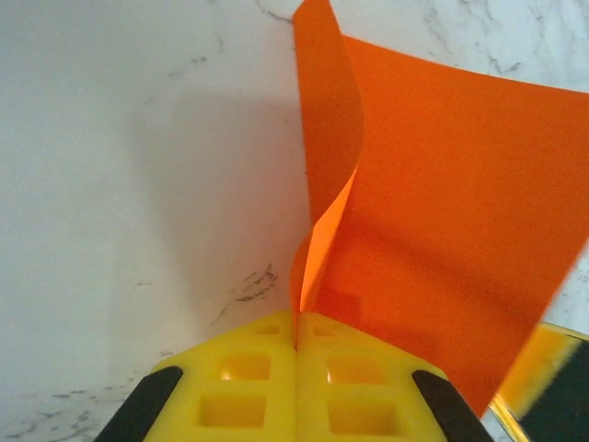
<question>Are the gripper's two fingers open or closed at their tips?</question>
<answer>They are closed together, pinching something thin between them.</answer>
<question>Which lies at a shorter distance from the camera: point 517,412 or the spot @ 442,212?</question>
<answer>The spot @ 442,212</answer>
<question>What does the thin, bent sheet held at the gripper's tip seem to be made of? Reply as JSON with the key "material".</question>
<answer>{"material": "paper"}</answer>
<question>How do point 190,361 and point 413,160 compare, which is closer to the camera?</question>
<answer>Point 190,361</answer>
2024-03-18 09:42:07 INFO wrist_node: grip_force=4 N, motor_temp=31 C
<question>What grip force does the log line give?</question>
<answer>4 N</answer>
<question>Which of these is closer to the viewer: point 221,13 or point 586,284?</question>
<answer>Point 221,13</answer>
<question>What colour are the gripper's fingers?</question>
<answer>Yellow</answer>
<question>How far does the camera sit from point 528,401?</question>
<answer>Roughly 4.9 inches</answer>
